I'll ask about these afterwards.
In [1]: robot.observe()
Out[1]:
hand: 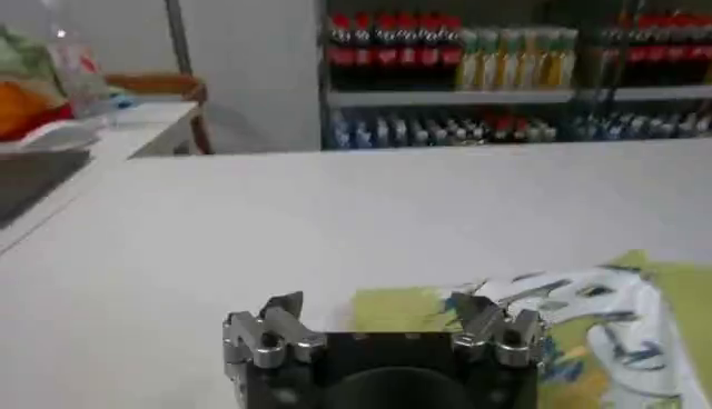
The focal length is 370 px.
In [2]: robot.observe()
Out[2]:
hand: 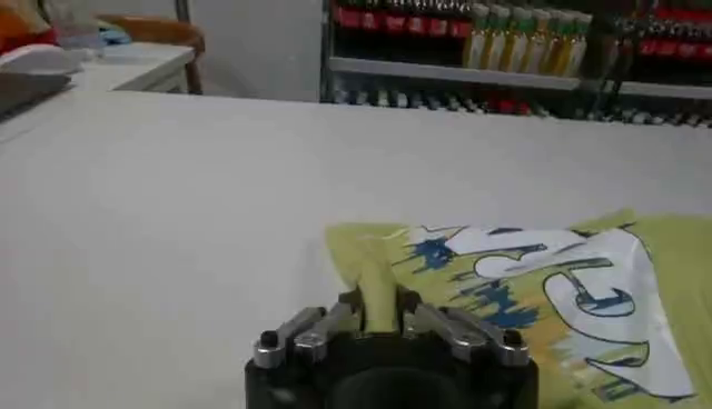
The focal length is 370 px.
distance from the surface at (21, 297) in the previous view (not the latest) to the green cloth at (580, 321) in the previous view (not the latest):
44.3 cm
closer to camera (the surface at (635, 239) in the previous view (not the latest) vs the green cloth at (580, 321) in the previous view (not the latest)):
The green cloth at (580, 321) in the previous view (not the latest)
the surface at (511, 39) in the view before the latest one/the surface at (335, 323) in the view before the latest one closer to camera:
The surface at (335, 323) in the view before the latest one
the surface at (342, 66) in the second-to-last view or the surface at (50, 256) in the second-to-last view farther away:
The surface at (342, 66) in the second-to-last view
